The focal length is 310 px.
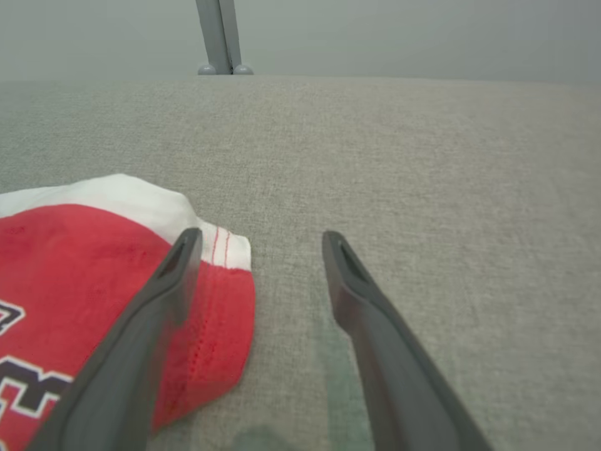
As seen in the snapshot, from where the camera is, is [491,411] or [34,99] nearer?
[491,411]

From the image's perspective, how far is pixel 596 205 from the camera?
0.17 m

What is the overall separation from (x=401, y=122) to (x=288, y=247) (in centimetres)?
13.1

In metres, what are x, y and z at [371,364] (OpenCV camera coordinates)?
(0.016, 0.032, 0.072)

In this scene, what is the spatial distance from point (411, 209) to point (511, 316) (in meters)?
0.06

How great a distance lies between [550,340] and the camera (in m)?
0.12

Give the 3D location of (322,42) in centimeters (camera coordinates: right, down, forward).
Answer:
(3.6, -30.3, 50.1)

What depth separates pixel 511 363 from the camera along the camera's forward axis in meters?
0.12

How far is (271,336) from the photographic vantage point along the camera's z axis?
0.383 ft

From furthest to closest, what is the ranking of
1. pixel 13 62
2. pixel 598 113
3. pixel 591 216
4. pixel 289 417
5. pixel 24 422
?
pixel 13 62, pixel 598 113, pixel 591 216, pixel 289 417, pixel 24 422

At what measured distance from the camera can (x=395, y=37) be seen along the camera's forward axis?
0.49m

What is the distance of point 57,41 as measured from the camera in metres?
0.52

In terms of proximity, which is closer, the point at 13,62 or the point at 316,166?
the point at 316,166

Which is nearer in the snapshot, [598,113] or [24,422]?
[24,422]

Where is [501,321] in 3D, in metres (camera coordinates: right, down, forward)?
(0.078, 0.037, 0.127)

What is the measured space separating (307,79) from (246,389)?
0.775ft

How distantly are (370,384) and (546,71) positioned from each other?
0.63 metres

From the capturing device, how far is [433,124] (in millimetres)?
213

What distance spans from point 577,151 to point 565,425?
0.17m

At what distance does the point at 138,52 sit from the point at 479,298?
0.66m

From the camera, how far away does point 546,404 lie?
109 mm

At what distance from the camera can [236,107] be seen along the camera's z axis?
0.733ft

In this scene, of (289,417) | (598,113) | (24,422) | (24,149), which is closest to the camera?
(24,422)
